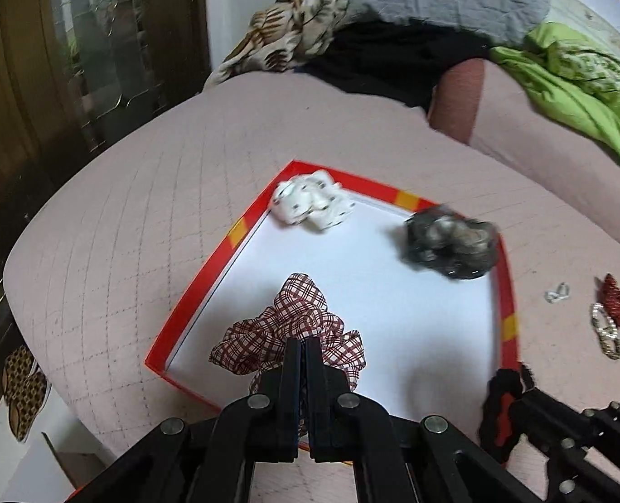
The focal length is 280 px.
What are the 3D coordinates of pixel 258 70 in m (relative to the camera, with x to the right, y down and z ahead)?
(-0.141, -0.513, 0.658)

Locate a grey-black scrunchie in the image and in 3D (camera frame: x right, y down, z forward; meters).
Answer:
(451, 245), at (0.119, -0.007, 0.215)

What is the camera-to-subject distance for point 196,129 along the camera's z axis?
451mm

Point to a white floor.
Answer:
(19, 465)

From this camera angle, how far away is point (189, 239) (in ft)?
0.879

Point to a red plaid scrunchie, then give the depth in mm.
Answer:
[292,328], 150 mm

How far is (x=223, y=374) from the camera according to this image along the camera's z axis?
0.179 meters

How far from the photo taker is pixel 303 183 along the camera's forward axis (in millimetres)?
242

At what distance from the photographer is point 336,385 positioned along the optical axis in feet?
0.278

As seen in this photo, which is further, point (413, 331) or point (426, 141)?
point (426, 141)

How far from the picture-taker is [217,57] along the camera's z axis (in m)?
0.896

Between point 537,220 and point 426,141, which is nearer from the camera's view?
point 537,220

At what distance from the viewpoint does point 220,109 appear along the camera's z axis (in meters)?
0.509

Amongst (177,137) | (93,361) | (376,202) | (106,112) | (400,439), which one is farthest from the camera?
(106,112)

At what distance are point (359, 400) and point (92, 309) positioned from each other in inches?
10.40

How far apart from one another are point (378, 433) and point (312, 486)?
135mm

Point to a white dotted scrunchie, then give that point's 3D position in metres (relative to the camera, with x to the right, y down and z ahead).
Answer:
(310, 204), at (0.001, -0.041, 0.241)

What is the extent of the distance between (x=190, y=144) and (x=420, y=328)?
1.405 ft

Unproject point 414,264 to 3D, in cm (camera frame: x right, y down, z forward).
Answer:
(10.2, 1.2, 25.9)

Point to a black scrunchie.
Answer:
(491, 409)

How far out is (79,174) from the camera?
37.3 cm

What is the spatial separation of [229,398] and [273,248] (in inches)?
5.45
